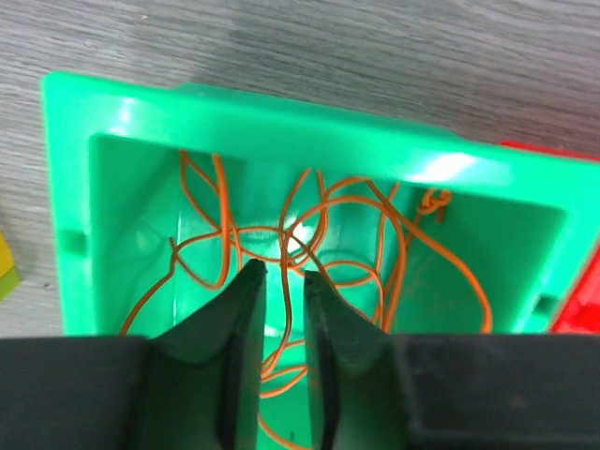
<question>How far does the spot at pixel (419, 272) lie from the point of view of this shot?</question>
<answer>Maybe 15.9 centimetres.</answer>
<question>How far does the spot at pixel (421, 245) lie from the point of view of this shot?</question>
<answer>Maybe 15.9 centimetres.</answer>
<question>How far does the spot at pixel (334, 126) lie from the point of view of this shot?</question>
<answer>Maybe 7.9 centimetres.</answer>
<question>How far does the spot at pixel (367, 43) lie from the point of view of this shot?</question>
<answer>Maybe 14.5 centimetres.</answer>
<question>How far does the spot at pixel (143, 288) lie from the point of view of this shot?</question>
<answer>Maybe 12.8 centimetres.</answer>
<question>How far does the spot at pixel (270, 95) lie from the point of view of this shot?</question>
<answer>Maybe 15.2 centimetres.</answer>
